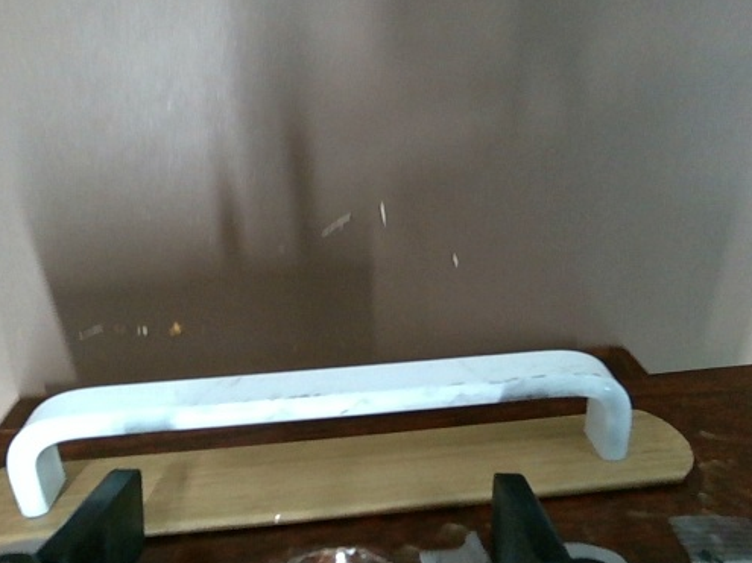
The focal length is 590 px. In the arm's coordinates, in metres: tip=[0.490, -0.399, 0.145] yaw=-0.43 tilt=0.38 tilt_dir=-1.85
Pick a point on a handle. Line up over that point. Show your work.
Handle: pixel (321, 392)
Spot straight below the gripper: (317, 486)
Gap right in the picture: about 0.002 m
Gap up in the picture: about 0.021 m
Picture right, in the arm's axes = (cos(yaw), sin(yaw)) = (cos(-0.43), sin(-0.43)) = (0.909, -0.417)
Picture up, in the arm's axes = (-sin(yaw), cos(yaw)) = (0.417, 0.909)
Move = gap right * picture right + gap up * picture up = 0.002 * (0.909, -0.417) + 0.021 * (0.417, 0.909) = (0.011, 0.018) m
New position = tip + move = (0.490, -0.399) + (0.011, 0.018) = (0.501, -0.381) m
Length of the move = sqrt(0.011^2 + 0.018^2) = 0.021 m
Lined up before moving (within 0.02 m)? 0.021 >= 0.02, so no
